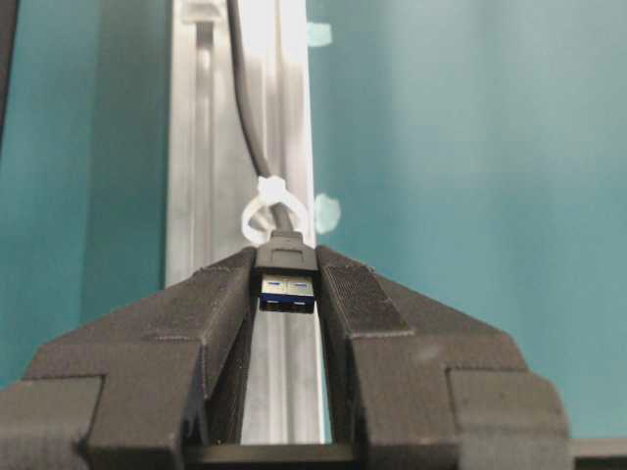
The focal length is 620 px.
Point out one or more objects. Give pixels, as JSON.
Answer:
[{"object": "ring", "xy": [263, 203]}]

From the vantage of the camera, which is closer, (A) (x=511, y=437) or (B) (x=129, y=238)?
(A) (x=511, y=437)

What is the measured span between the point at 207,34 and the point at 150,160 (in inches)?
2.48

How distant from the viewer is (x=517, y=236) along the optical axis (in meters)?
0.273

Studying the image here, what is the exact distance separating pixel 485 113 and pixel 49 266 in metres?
0.210

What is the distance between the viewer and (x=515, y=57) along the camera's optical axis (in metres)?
0.300

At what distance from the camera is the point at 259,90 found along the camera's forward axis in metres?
0.276

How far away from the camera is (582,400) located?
0.824ft

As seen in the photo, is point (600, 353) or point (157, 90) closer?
point (600, 353)

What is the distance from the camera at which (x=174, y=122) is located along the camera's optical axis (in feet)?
0.884

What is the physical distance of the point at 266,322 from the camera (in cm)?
24.3

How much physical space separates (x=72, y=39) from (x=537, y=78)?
22.8 cm

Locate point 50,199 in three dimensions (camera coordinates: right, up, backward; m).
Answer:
(-0.115, 0.015, -0.285)

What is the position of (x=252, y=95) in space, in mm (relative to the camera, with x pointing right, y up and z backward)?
(-22, 60, -275)

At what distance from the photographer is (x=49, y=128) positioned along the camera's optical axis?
295 mm

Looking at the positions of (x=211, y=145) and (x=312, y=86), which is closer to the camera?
(x=211, y=145)

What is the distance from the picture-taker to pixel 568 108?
0.953ft

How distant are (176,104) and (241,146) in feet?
0.116
